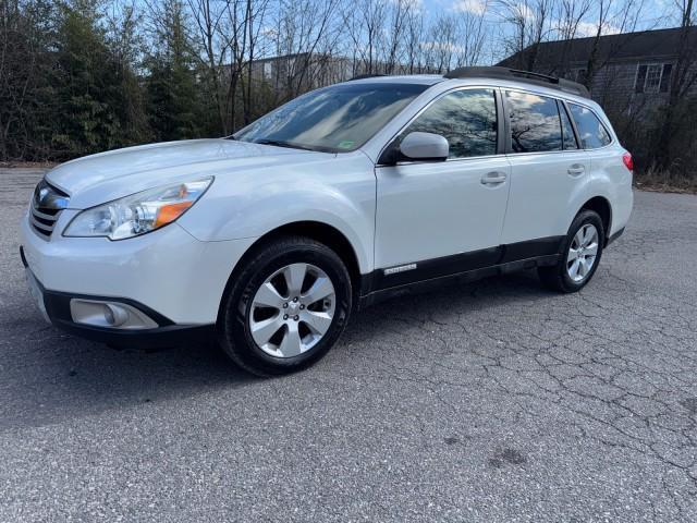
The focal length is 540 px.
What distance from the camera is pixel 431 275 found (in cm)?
366

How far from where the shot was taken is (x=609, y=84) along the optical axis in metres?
18.2

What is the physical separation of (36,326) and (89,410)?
122 centimetres

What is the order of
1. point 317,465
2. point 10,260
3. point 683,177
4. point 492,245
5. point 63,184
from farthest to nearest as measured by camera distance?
1. point 683,177
2. point 10,260
3. point 492,245
4. point 63,184
5. point 317,465

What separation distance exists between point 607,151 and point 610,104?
15427 millimetres

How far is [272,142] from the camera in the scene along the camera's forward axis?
3.77m

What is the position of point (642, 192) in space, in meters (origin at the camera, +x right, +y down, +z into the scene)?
(7.51, -1.77, 13.83)

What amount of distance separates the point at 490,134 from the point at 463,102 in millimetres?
326

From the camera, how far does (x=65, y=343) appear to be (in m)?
3.33

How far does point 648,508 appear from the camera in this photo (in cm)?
216

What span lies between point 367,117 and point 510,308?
2.02 m

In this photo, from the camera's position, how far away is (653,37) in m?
21.9

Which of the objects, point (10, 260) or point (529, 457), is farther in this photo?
point (10, 260)

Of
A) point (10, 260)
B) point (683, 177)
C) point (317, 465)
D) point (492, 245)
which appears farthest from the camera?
point (683, 177)

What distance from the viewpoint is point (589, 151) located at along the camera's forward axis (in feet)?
15.5

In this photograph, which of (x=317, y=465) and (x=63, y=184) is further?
(x=63, y=184)

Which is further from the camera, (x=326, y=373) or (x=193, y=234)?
(x=326, y=373)

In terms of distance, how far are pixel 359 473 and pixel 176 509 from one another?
0.74m

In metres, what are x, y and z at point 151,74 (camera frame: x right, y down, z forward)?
(-5.24, -4.98, 14.41)

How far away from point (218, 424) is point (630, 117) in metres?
19.1

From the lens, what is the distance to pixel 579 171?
4574 mm

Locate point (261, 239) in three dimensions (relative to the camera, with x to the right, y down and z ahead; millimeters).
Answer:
(-460, -119, 2869)

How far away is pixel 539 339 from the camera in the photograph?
3854 millimetres
